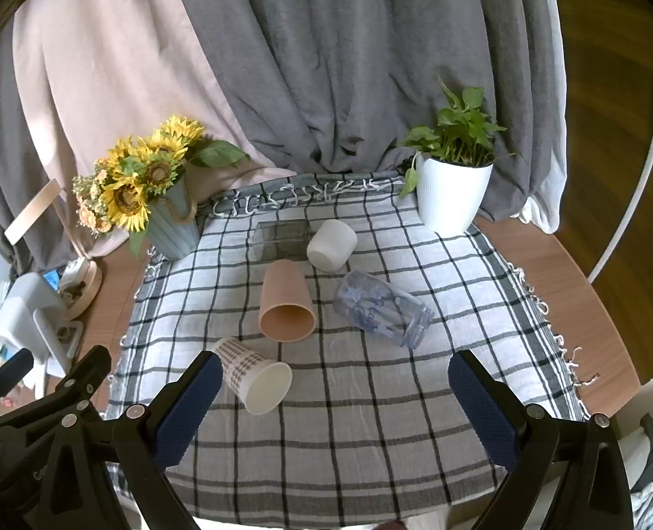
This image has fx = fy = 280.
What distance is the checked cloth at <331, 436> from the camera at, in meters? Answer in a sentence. The estimated depth of the checked cloth at <331, 436> from the camera is 0.274 m.
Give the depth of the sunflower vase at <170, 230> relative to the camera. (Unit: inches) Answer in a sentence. The sunflower vase at <170, 230> sits 18.4 in from the camera.
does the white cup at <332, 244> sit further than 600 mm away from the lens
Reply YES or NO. NO.
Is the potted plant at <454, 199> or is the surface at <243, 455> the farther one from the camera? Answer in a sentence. Measured from the camera, the farther of the potted plant at <454, 199> and the surface at <243, 455> is the potted plant at <454, 199>.
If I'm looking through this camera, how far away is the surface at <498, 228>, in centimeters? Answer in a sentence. The surface at <498, 228> sits 49.2 cm from the camera.
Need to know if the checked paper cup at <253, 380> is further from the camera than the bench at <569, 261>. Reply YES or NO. NO.
